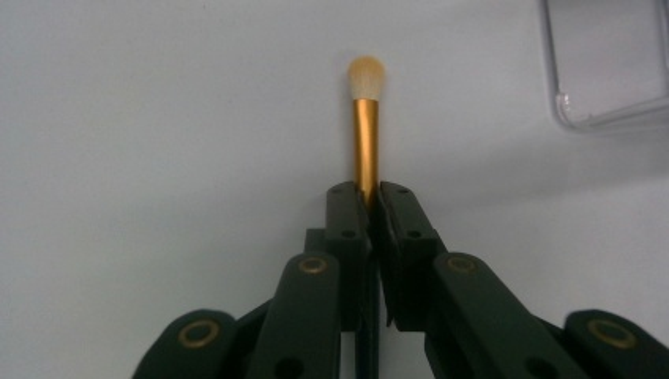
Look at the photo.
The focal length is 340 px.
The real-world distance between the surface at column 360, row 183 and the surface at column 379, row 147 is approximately 17 millimetres.
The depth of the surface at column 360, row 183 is 101 millimetres.
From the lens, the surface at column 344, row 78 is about 112 millimetres away.
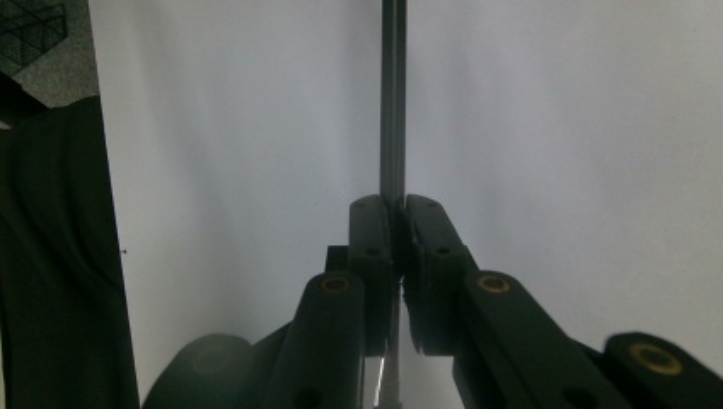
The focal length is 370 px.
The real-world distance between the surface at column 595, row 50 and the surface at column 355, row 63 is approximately 106 millimetres.
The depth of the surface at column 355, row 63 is 172 millimetres.
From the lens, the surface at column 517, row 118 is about 159 millimetres away.
